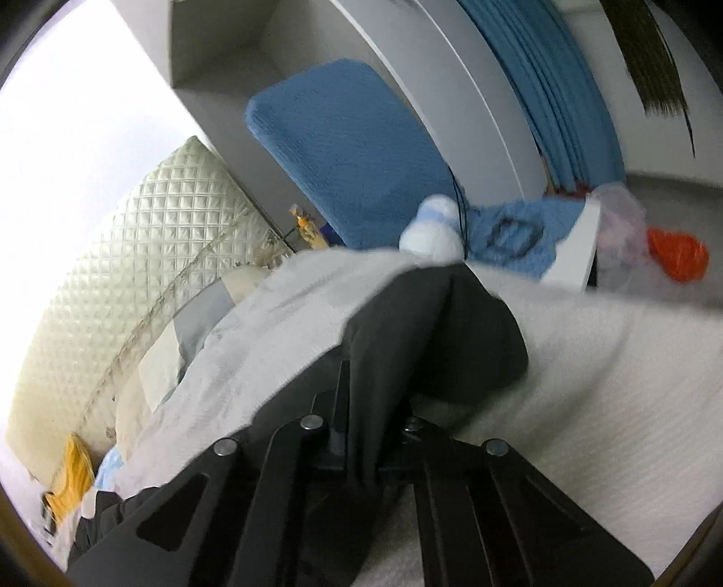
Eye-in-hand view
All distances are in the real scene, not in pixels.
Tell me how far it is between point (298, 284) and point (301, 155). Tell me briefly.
Best guess: 246 mm.

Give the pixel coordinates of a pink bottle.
There isn't a pink bottle in this view.

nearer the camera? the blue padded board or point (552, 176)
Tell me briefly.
The blue padded board is closer to the camera.

